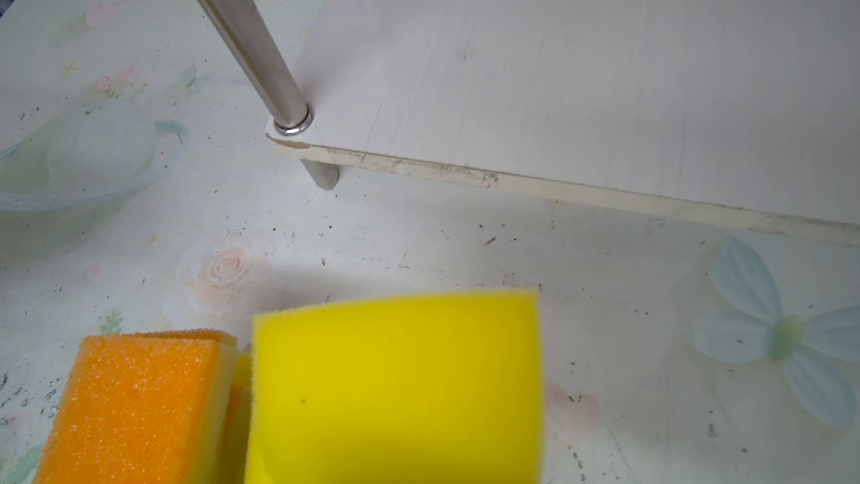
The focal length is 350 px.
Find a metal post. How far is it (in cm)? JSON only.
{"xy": [286, 110], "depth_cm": 23.7}
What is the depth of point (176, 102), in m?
0.38
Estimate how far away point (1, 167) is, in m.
0.39
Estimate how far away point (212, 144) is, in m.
0.35
